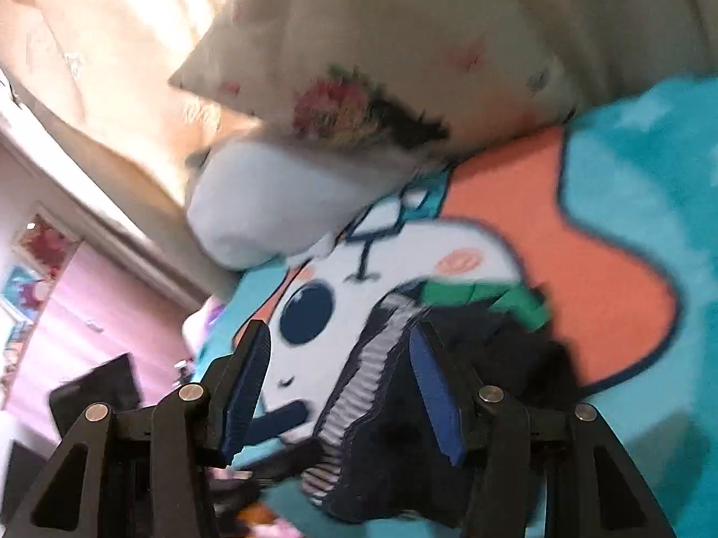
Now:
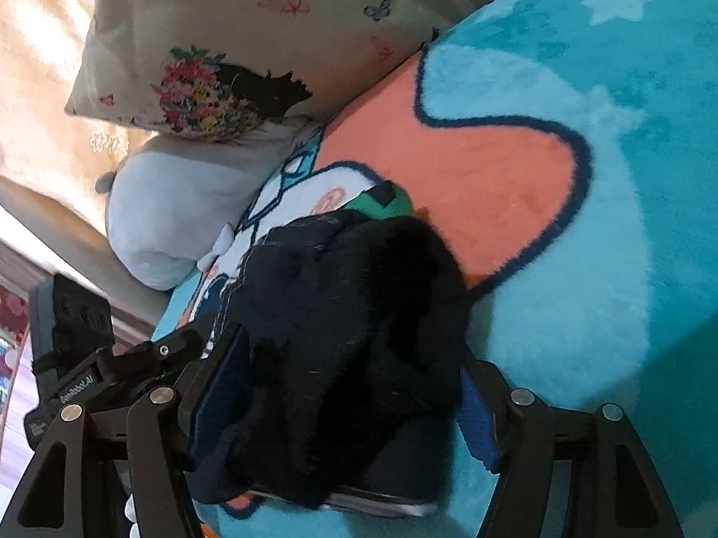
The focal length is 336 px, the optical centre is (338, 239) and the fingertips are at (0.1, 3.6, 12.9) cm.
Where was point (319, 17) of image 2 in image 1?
[486, 76]
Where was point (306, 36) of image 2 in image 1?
[470, 90]
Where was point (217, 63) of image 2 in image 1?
[375, 91]
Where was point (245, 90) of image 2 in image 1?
[392, 119]
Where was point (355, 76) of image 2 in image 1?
[496, 132]
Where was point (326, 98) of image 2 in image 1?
[461, 141]
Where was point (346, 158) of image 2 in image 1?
[482, 220]
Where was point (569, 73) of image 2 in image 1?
[688, 225]
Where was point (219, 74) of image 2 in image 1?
[372, 102]
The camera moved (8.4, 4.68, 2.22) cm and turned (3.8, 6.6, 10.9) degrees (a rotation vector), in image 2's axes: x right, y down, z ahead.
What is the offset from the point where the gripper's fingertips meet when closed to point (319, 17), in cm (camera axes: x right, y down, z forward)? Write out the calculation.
Match in image 1: (486, 76)
Lens distortion: too large to triangulate
Depth by eye ≈ 23.0 cm
Right of the camera ≈ -1.5 cm
Down from the camera ≈ -18.1 cm
From the fingertips = (right, down, depth) - fingertips = (-1.5, -18.1, 23.0) - (0.1, 3.6, 12.9) = (-1.6, -21.7, 10.1) cm
Between the fingers? no
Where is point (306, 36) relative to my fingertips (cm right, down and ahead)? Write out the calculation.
Match in image 1: (470, 90)
Lens distortion: too large to triangulate
Depth by eye ≈ 24.4 cm
Right of the camera ≈ -2.6 cm
Down from the camera ≈ -17.1 cm
From the fingertips = (right, down, depth) - fingertips = (-2.6, -17.1, 24.4) - (0.1, 3.6, 12.9) = (-2.7, -20.7, 11.5) cm
Between the fingers? no
